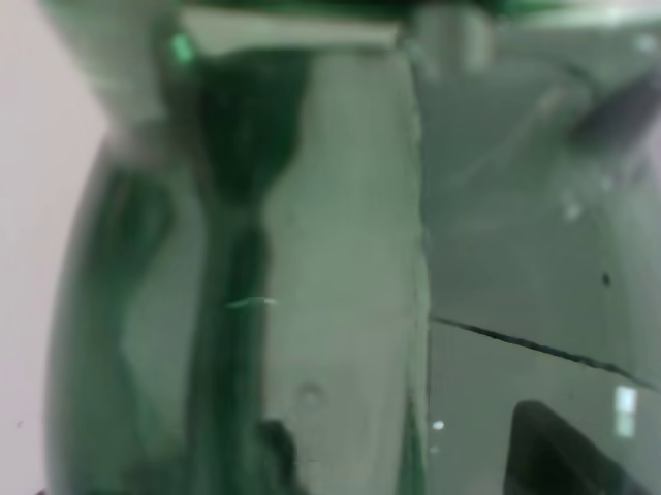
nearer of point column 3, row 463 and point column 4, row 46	Point column 4, row 46
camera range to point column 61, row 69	7.5 in
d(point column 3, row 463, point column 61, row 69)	5.0 in
